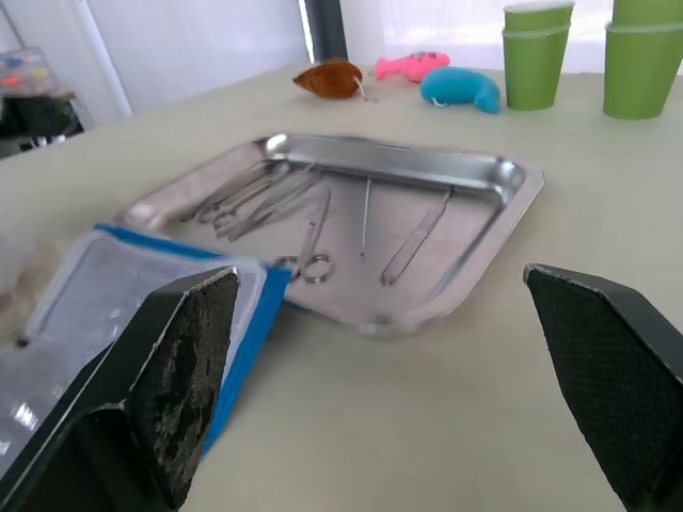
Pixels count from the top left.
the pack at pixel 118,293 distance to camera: 24.5 cm
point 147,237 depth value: 26.2 cm
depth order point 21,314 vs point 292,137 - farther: point 292,137
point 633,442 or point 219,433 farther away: point 219,433
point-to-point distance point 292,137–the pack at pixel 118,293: 24.7 cm
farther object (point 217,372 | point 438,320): point 438,320
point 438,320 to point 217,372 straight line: 12.9 cm
